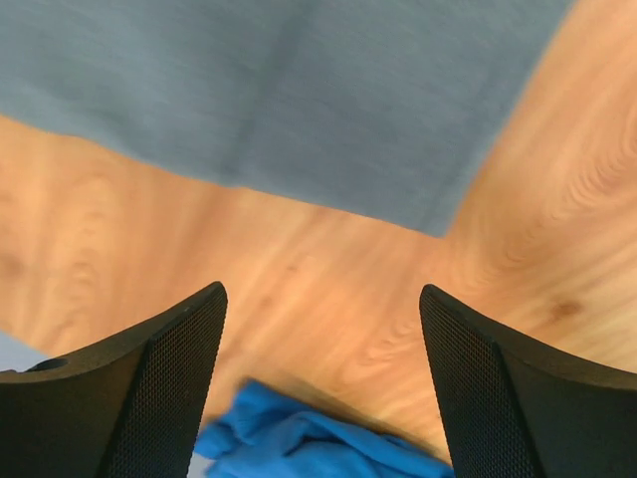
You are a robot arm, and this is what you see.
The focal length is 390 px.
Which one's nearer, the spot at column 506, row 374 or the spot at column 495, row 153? the spot at column 506, row 374
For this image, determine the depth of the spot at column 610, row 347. 22.2 cm
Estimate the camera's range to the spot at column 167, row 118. 20.0 cm
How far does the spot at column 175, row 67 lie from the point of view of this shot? 18.5 cm
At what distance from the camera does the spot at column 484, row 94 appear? 16.3 cm
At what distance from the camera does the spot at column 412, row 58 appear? 16.1 cm
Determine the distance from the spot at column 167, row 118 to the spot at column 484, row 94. 15.4 cm
